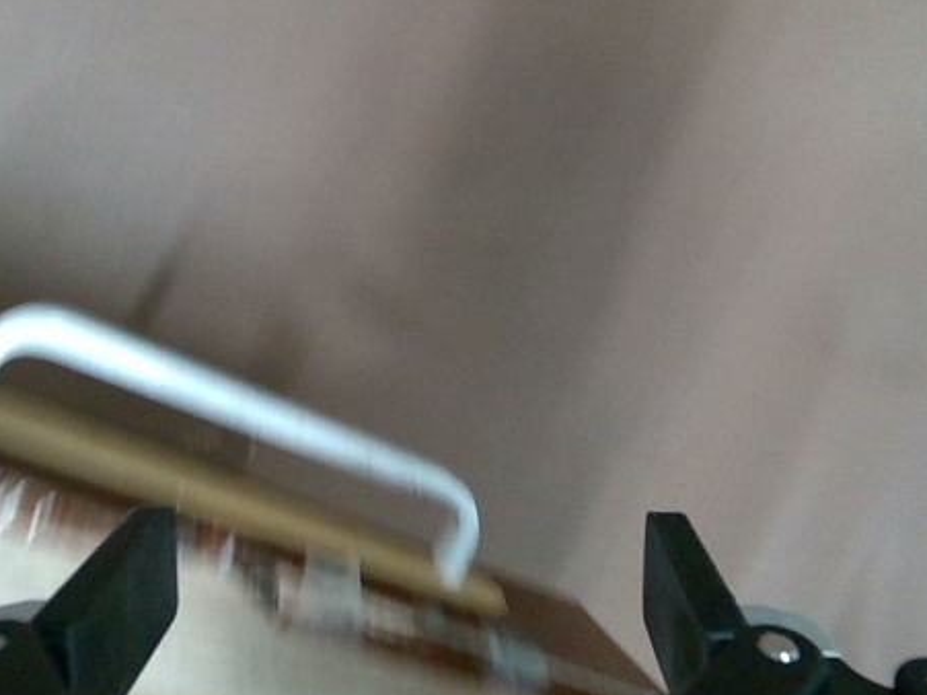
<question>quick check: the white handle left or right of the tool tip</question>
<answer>left</answer>
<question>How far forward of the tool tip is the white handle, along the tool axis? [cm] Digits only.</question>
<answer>8.0</answer>
